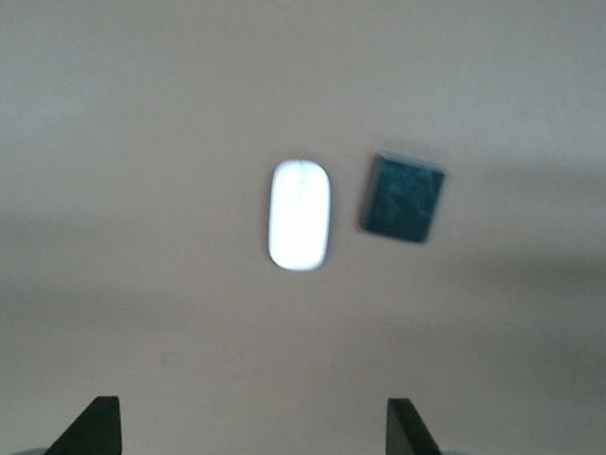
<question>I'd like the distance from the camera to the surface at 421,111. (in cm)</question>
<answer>It's 48.8 centimeters away.</answer>
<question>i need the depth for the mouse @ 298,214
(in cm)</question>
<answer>Roughly 47.0 centimeters from the viewpoint.</answer>
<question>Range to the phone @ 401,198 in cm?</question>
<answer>48.7 centimeters or so.</answer>
